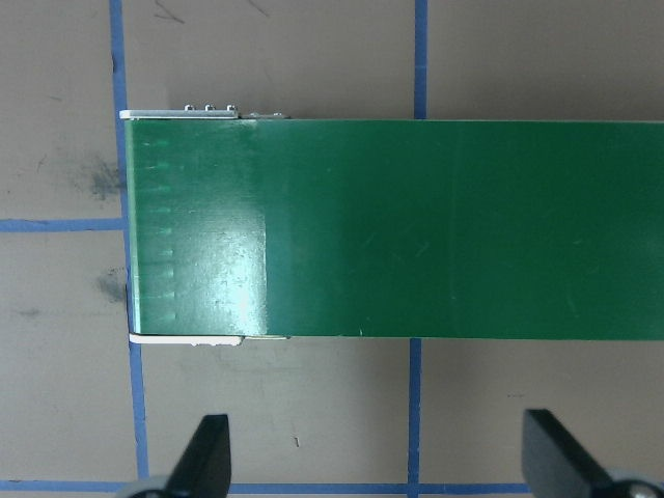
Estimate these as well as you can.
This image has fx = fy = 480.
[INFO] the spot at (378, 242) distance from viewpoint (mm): 331
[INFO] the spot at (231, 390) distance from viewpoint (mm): 418
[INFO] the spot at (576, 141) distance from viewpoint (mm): 322
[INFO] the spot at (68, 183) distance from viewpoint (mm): 398
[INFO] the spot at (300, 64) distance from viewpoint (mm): 384
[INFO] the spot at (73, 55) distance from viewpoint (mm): 386
